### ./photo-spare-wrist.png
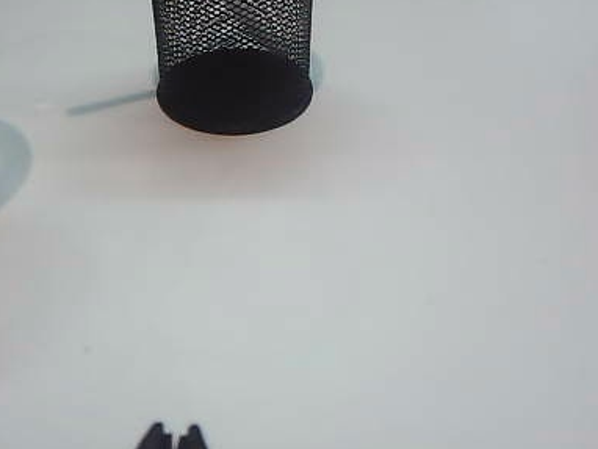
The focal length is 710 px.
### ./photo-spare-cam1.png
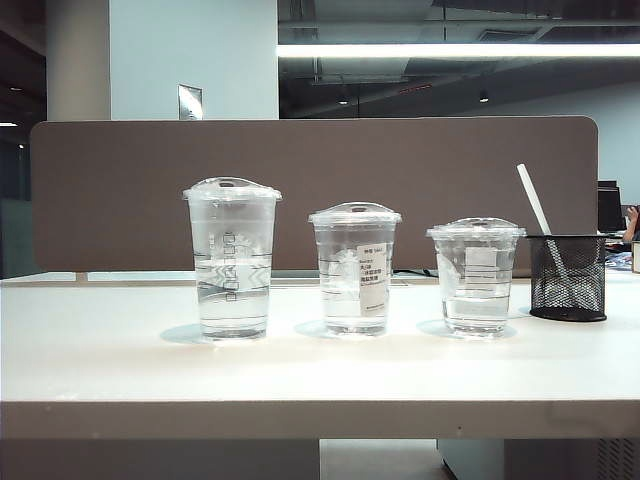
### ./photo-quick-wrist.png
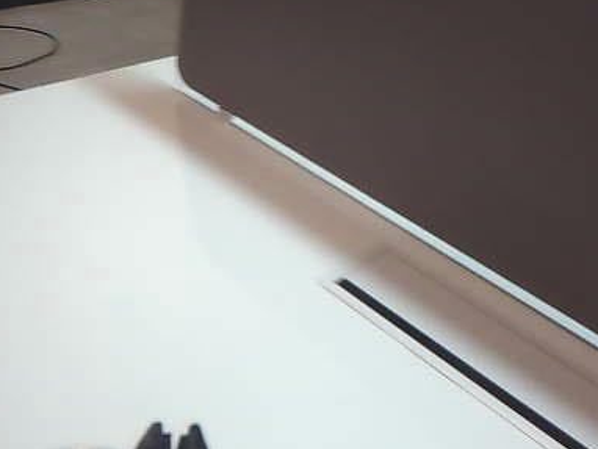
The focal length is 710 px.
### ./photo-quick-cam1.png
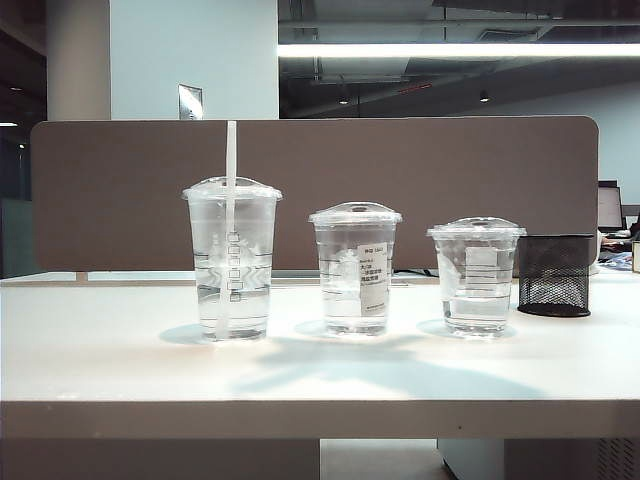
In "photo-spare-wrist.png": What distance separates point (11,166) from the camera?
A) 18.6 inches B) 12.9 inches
B
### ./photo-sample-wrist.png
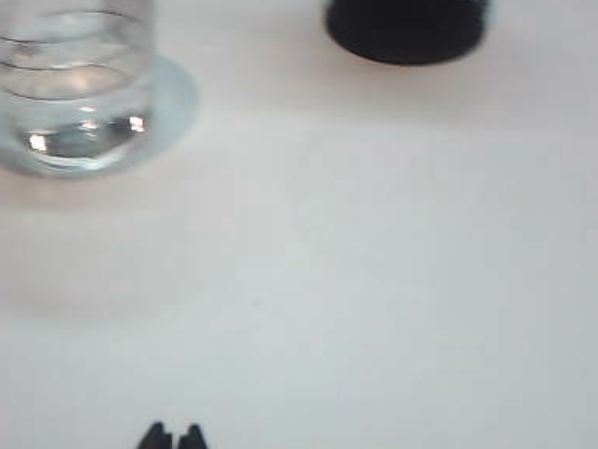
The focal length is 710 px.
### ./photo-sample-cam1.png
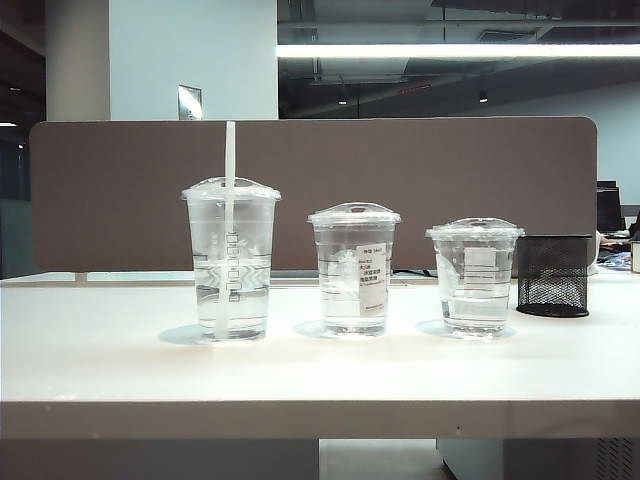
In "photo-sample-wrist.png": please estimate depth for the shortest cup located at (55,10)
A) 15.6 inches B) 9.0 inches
B
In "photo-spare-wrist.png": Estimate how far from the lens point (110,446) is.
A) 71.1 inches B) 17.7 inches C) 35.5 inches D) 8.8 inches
D
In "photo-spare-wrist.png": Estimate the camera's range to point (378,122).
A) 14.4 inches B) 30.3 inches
A
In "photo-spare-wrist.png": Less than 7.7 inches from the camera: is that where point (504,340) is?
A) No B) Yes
A
